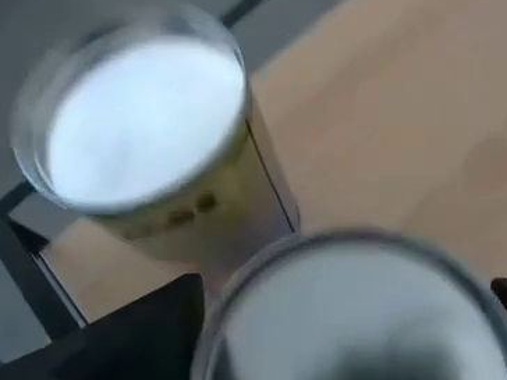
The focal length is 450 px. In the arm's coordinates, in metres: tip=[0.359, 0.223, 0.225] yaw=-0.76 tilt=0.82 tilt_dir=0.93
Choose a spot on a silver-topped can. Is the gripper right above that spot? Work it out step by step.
Silver-topped can: at (354, 359)
Where the gripper would land: (356, 302)
Gap right in the image ≈ 0.000 m
Gap up in the image ≈ -0.018 m
Image right, in the arm's axes = (cos(yaw), sin(yaw)) = (cos(-0.76), sin(-0.76)) = (0.725, -0.689)
Image up, in the arm's axes = (-sin(yaw), cos(yaw)) = (0.689, 0.725)
Move = gap right · image right + gap up · image up = 0.000 · (0.725, -0.689) + (-0.018) · (0.689, 0.725) = (-0.012, -0.013) m
Goal = tip + move = (0.359, 0.223) + (-0.012, -0.013) = (0.347, 0.210) m
Distance to move = √((-0.012)² + (-0.013)²) = 0.018 m
Lined up (within 0.02 m)? 0.018 < 0.02, so yes
